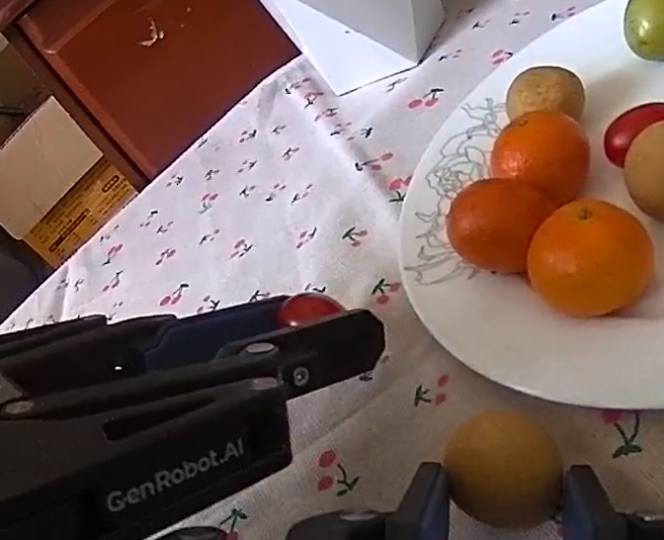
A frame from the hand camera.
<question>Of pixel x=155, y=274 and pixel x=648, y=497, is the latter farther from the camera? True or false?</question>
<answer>False</answer>
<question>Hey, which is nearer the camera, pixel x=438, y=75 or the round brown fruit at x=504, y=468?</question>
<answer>The round brown fruit at x=504, y=468</answer>
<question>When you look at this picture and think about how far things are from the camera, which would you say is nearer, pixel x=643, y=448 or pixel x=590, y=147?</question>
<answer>Pixel x=643, y=448</answer>
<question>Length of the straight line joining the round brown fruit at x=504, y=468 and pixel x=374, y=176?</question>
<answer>19.5 cm</answer>
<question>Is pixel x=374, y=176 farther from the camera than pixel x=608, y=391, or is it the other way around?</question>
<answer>Pixel x=374, y=176</answer>
